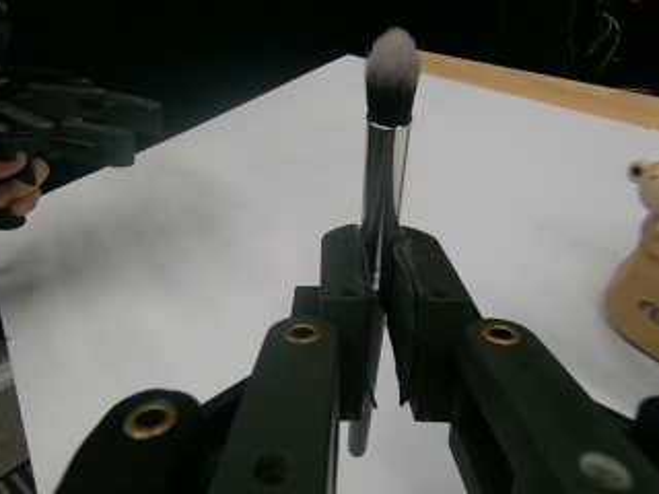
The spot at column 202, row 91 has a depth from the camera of 1.001 m.
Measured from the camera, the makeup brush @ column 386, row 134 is 0.079 m away.
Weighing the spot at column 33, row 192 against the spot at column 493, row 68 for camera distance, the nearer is the spot at column 33, row 192.
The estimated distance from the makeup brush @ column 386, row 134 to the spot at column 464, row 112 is 0.405 m.
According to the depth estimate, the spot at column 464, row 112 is 0.447 m from the camera.
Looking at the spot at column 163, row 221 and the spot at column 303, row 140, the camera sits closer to the spot at column 163, row 221.
